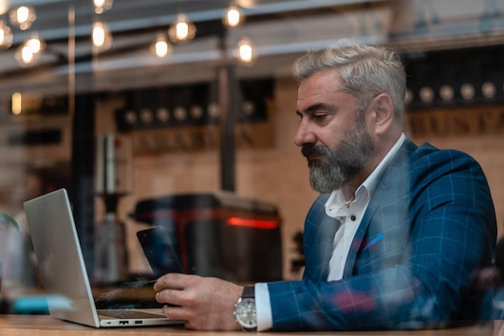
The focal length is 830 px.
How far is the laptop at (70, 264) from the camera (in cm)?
136.6
